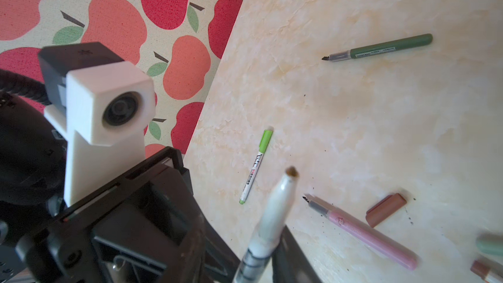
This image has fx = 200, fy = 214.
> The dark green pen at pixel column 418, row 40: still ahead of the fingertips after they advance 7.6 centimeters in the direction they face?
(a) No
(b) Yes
(b) Yes
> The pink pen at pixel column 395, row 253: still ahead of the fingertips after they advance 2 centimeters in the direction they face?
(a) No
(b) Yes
(b) Yes
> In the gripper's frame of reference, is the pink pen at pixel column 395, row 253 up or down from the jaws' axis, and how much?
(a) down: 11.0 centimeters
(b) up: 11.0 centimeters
(a) down: 11.0 centimeters
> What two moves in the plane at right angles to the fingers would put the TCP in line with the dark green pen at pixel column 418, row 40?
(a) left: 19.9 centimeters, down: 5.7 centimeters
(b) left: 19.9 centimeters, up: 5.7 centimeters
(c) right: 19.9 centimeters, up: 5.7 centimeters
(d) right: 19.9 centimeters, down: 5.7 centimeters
(c) right: 19.9 centimeters, up: 5.7 centimeters
